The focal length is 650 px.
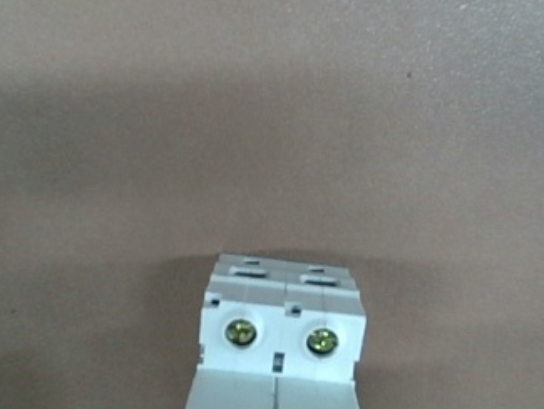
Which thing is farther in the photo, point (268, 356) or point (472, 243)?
point (472, 243)

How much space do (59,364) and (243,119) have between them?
0.294 feet

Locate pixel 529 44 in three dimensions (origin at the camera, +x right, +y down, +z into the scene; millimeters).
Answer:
(68, -42, 169)

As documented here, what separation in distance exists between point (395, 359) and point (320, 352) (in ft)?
0.175

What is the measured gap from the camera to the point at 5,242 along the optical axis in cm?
18.4

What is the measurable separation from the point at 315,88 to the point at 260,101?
1.5 centimetres

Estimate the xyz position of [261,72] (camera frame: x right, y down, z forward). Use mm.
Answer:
(-2, -35, 172)

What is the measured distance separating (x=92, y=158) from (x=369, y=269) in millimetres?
82

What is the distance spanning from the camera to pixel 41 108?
17.6 cm

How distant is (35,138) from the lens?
0.582 feet

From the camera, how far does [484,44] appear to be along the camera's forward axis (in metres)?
0.169

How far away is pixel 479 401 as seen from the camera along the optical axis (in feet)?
0.623

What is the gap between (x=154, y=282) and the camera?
0.185m

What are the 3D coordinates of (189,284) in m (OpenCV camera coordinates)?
(-0.023, 0.023, 0.185)

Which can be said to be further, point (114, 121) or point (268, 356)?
point (114, 121)

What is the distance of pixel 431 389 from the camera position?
18.9 centimetres

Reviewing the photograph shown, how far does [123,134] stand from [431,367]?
0.361ft

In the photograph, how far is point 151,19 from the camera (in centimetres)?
17.0

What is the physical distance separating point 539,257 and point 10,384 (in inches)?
6.22

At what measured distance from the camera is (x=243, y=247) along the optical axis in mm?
182

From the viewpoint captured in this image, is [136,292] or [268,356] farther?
[136,292]
